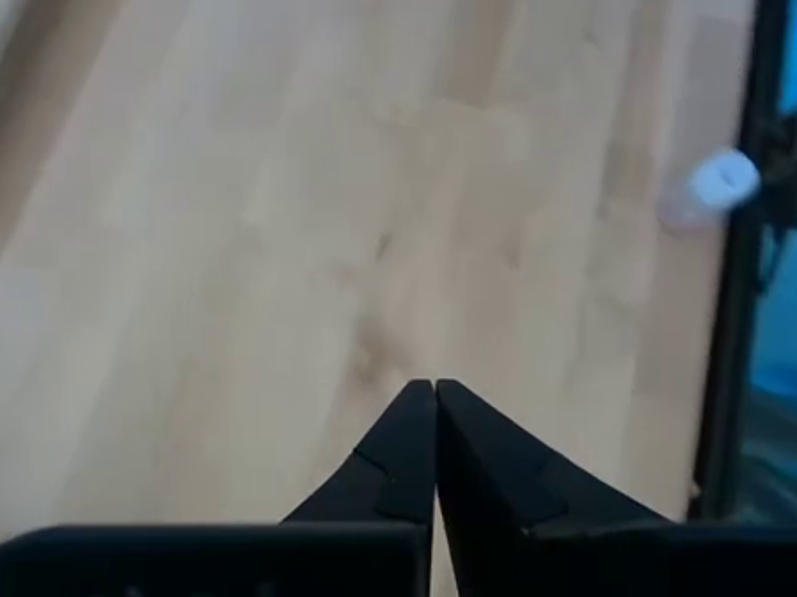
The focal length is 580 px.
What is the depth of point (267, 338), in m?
0.38
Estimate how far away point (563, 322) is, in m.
0.39
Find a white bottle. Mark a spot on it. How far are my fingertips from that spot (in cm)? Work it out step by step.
Where the fingertips would meet: pixel (429, 411), depth: about 11.0 cm
White bottle: pixel (723, 182), depth: about 35.6 cm
Ahead = object depth - fingertip depth = 35.6 - 11.0 = 24.6 cm
Right of the fingertips: about 20.7 cm
Down from the fingertips: about -10.0 cm
Distance = sqrt(ahead^2 + right^2 + down^2) = sqrt(24.6^2 + 20.7^2 + (-10.0)^2) = 33.7 cm
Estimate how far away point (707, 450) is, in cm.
37.6
